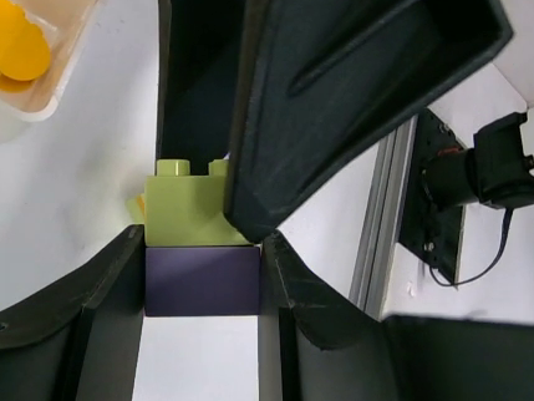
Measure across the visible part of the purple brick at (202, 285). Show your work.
Physical span: about 1.9 cm
Edges: (202, 247), (202, 315)
Span in pixels = 315 - 247 = 68 px
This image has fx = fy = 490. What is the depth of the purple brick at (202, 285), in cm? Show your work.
Depth = focal length * physical span / span in pixels = 490 * 1.9 / 68 = 13.7 cm
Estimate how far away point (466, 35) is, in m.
0.117
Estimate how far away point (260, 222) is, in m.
0.117
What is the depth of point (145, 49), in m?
0.411
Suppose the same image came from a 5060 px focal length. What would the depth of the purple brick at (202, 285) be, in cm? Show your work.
Depth = focal length * physical span / span in pixels = 5060 * 1.9 / 68 = 141.4 cm
